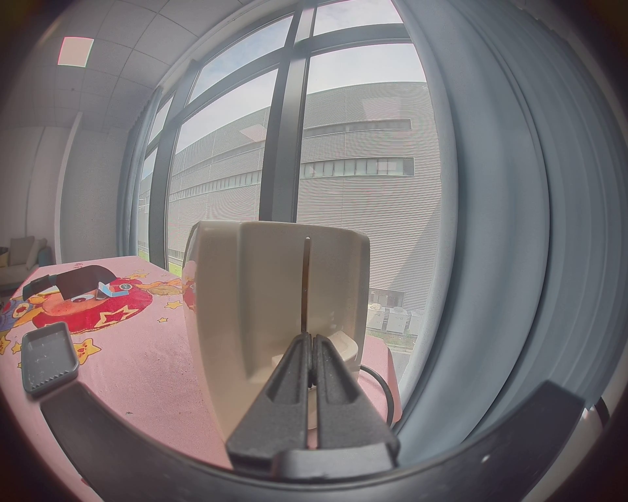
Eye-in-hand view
> Roughly how far is point x=250, y=336 from point x=286, y=271 in the actual scene? Round it.
4 centimetres.
> Roughly how far is point x=180, y=208 from point x=280, y=265 in the actual scene? Round it.
149 centimetres.
> Roughly how far is point x=296, y=289 from point x=428, y=344 in the actual scene? Round it.
40 centimetres.
> Which object lies further away from the lens, point x=296, y=289 or point x=428, y=344?
Point x=428, y=344.
> Point x=280, y=265 — depth? Round it.
8 centimetres.
> Would you say point x=180, y=208 or point x=286, y=271 is farther from the camera?
Point x=180, y=208.
> please estimate depth for point x=250, y=336
Round it.
7 centimetres.
> Need depth of point x=411, y=177 from the camera. Round it.
48 centimetres.
